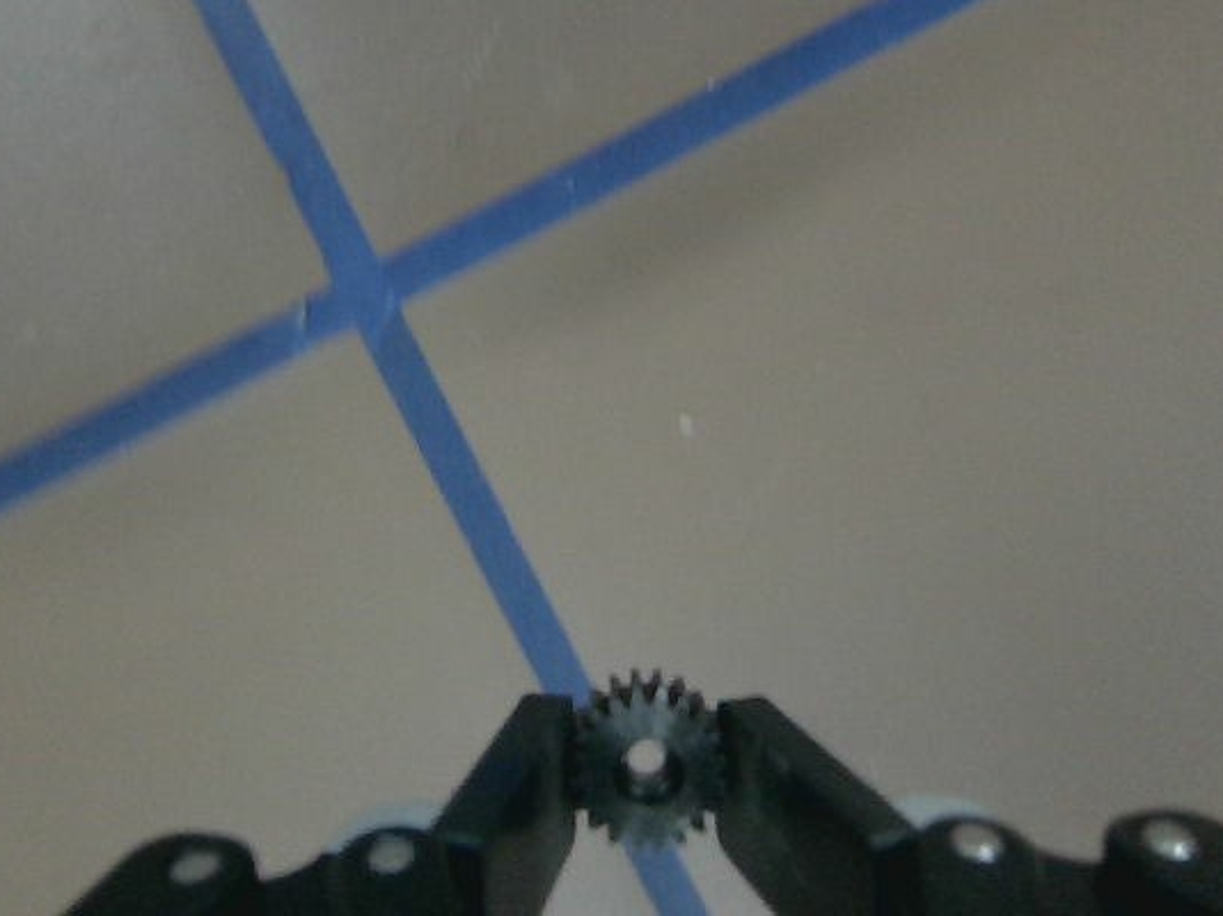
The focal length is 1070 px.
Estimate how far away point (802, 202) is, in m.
0.221
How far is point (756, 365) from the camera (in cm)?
22.5
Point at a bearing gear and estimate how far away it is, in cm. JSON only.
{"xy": [646, 777], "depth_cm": 13.5}
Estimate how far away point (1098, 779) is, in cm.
23.2
